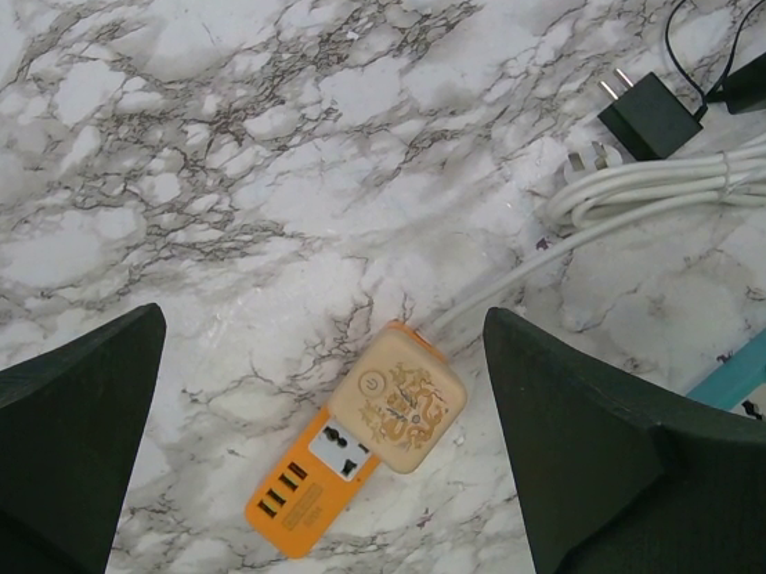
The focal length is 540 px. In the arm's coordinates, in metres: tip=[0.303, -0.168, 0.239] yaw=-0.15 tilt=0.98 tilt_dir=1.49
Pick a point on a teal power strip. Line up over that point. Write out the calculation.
Teal power strip: at (747, 386)
Going straight down, the gripper lands at: (368, 308)
Error right in the picture ≈ 0.225 m
Error up in the picture ≈ -0.045 m
Picture right, in the arm's axes = (cos(yaw), sin(yaw)) = (cos(-0.15), sin(-0.15)) = (0.989, -0.149)
Picture up, in the arm's axes = (-sin(yaw), cos(yaw)) = (0.149, 0.989)
Move = error right × picture right + error up × picture up = 0.225 × (0.989, -0.149) + (-0.045) × (0.149, 0.989) = (0.216, -0.078) m
Goal = tip + move = (0.303, -0.168) + (0.216, -0.078) = (0.519, -0.246) m
Length of the move = √(0.216² + (-0.078)²) = 0.230 m
Lined up before moving (within 0.02 m)? 0.230 ≥ 0.02, so no
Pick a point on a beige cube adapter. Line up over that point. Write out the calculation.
Beige cube adapter: at (400, 397)
Going straight down, the gripper lands at: (368, 308)
Error right in the picture ≈ 0.022 m
Error up in the picture ≈ -0.044 m
Picture right, in the arm's axes = (cos(yaw), sin(yaw)) = (cos(-0.15), sin(-0.15)) = (0.989, -0.149)
Picture up, in the arm's axes = (-sin(yaw), cos(yaw)) = (0.149, 0.989)
Move = error right × picture right + error up × picture up = 0.022 × (0.989, -0.149) + (-0.044) × (0.149, 0.989) = (0.015, -0.047) m
Goal = tip + move = (0.303, -0.168) + (0.015, -0.047) = (0.318, -0.215) m
Length of the move = √(0.015² + (-0.047)²) = 0.049 m
Lined up before moving (within 0.02 m)? 0.049 ≥ 0.02, so no
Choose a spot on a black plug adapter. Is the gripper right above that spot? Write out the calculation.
Black plug adapter: at (651, 123)
Going straight down, the gripper lands at: (368, 308)
Error right in the picture ≈ 0.179 m
Error up in the picture ≈ 0.115 m
Picture right, in the arm's axes = (cos(yaw), sin(yaw)) = (cos(-0.15), sin(-0.15)) = (0.989, -0.149)
Picture up, in the arm's axes = (-sin(yaw), cos(yaw)) = (0.149, 0.989)
Move = error right × picture right + error up × picture up = 0.179 × (0.989, -0.149) + 0.115 × (0.149, 0.989) = (0.194, 0.087) m
Goal = tip + move = (0.303, -0.168) + (0.194, 0.087) = (0.497, -0.081) m
Length of the move = √(0.194² + 0.087²) = 0.213 m
Lined up (within 0.02 m)? 0.213 ≥ 0.02, so no
